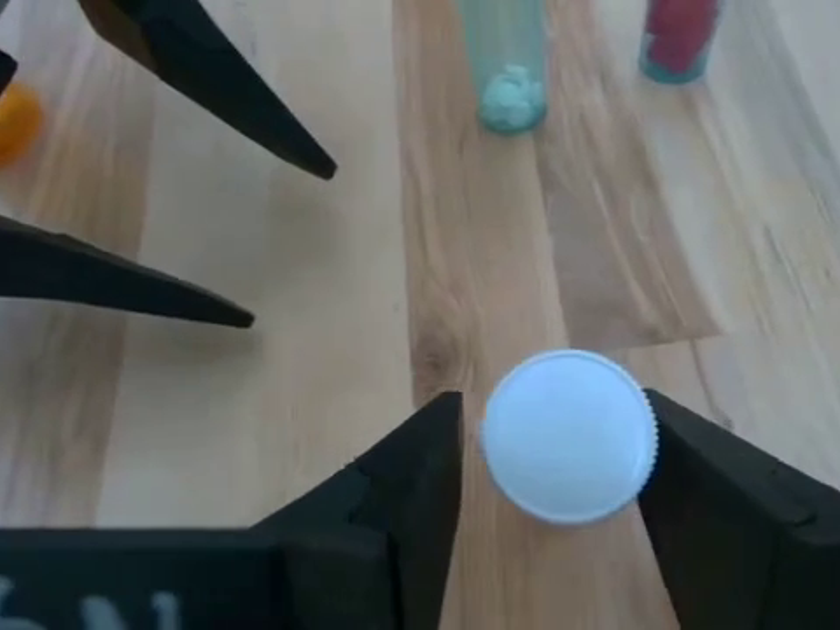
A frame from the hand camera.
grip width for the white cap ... 25 mm
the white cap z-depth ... 82 mm
